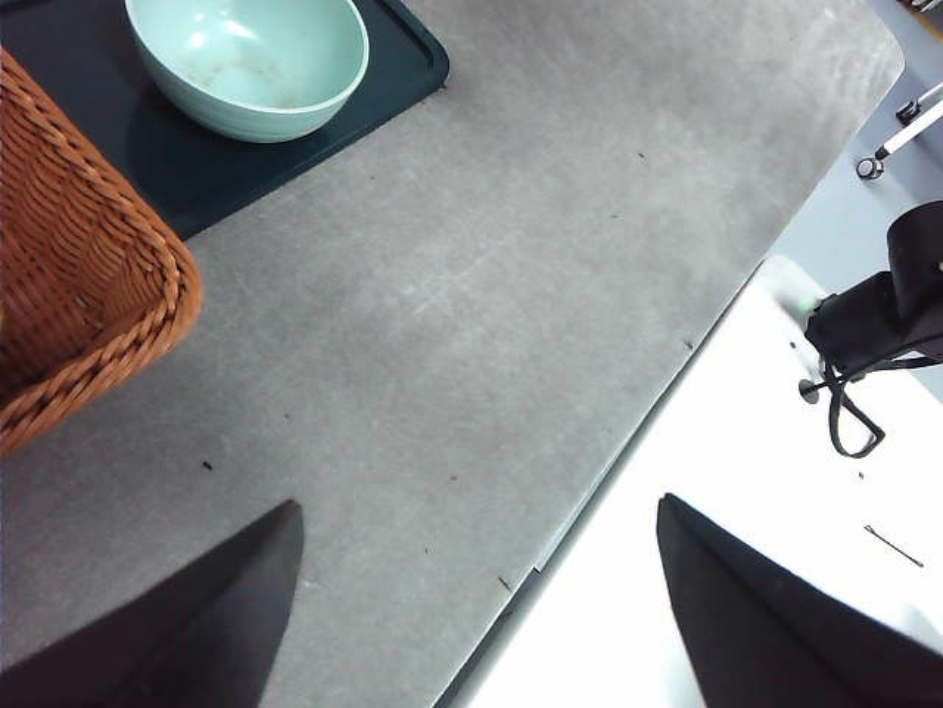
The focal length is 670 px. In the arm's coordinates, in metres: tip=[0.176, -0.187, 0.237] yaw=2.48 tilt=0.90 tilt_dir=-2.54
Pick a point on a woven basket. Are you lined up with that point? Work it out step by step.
Woven basket: pixel (99, 280)
Going straight down, the gripper lands at: (315, 635)
Gap right in the picture ≈ -0.116 m
Gap up in the picture ≈ 0.139 m
Picture right, in the arm's axes = (cos(yaw), sin(yaw)) = (cos(2.48), sin(2.48)) = (-0.789, 0.614)
Picture up, in the arm's axes = (-sin(yaw), cos(yaw)) = (-0.614, -0.789)
Move = gap right · picture right + gap up · picture up = -0.116 · (-0.789, 0.614) + 0.139 · (-0.614, -0.789) = (0.006, -0.181) m
New position = tip + move = (0.176, -0.187) + (0.006, -0.181) = (0.182, -0.368) m
Distance to move = √(0.006² + (-0.181)²) = 0.181 m
Lined up (within 0.02 m)? 0.181 ≥ 0.02, so no
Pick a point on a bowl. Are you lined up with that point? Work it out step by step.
Bowl: pixel (260, 70)
Going straight down, the gripper lands at: (315, 635)
Gap right in the picture ≈ -0.071 m
Gap up in the picture ≈ 0.311 m
Picture right, in the arm's axes = (cos(yaw), sin(yaw)) = (cos(2.48), sin(2.48)) = (-0.789, 0.614)
Picture up, in the arm's axes = (-sin(yaw), cos(yaw)) = (-0.614, -0.789)
Move = gap right · picture right + gap up · picture up = -0.071 · (-0.789, 0.614) + 0.311 · (-0.614, -0.789) = (-0.135, -0.289) m
New position = tip + move = (0.176, -0.187) + (-0.135, -0.289) = (0.041, -0.476) m
Distance to move = √((-0.135)² + (-0.289)²) = 0.319 m
Lined up (within 0.02 m)? 0.319 ≥ 0.02, so no
